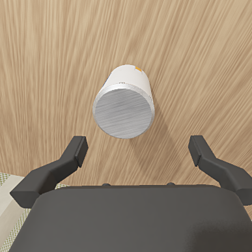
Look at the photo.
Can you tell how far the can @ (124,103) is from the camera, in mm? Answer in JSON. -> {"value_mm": 178}
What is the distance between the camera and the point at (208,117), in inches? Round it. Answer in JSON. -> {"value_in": 12}
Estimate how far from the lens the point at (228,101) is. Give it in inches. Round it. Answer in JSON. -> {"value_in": 11}
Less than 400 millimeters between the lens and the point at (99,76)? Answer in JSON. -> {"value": true}
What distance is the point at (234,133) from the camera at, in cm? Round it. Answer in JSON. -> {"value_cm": 31}
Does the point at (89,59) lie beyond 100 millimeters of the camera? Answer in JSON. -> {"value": true}
